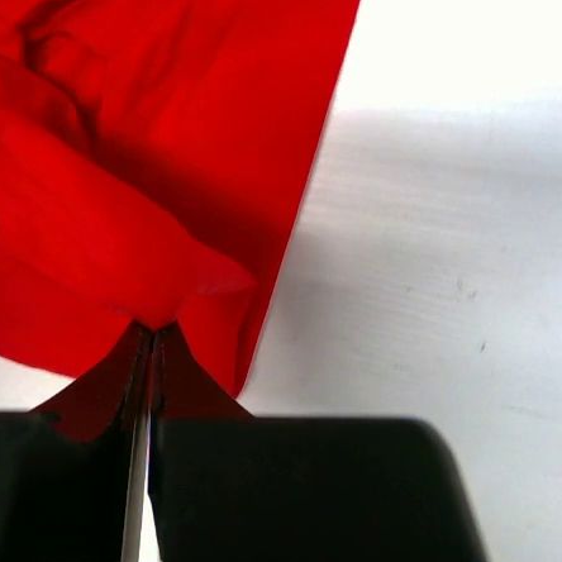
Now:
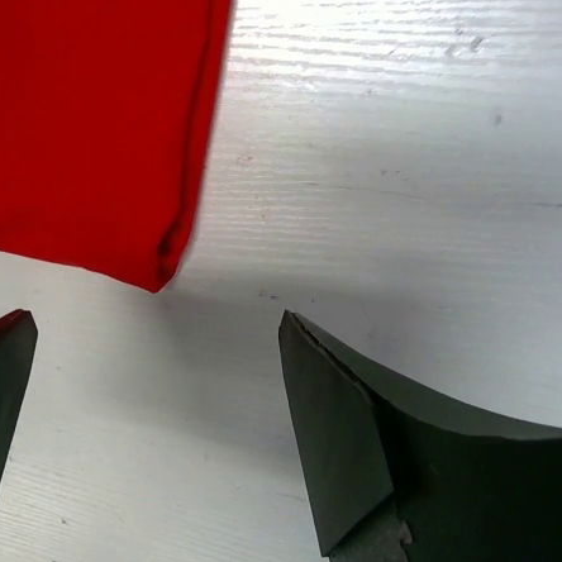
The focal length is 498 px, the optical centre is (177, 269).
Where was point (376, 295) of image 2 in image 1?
hidden
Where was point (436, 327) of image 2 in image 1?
hidden
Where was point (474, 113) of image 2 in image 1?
[467, 339]
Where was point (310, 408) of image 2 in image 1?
on the gripper
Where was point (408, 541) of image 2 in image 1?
on the gripper
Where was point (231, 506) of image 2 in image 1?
out of view
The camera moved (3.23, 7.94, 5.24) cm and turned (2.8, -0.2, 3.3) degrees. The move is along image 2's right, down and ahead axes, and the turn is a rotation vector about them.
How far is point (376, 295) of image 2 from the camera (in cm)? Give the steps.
Match in image 1: hidden, so can't triangulate
Estimated depth ≈ 17.5 cm
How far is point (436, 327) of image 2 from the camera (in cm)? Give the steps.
Match in image 1: hidden, so can't triangulate
Estimated depth ≈ 17.2 cm
